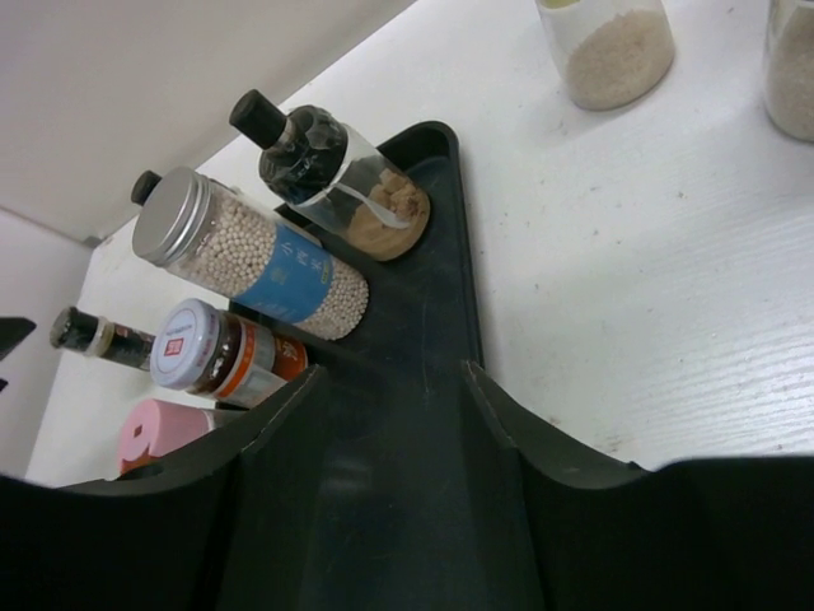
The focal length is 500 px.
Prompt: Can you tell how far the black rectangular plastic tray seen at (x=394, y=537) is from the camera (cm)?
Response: 28.8 centimetres

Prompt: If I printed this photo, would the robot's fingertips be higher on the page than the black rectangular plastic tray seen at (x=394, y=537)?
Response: yes

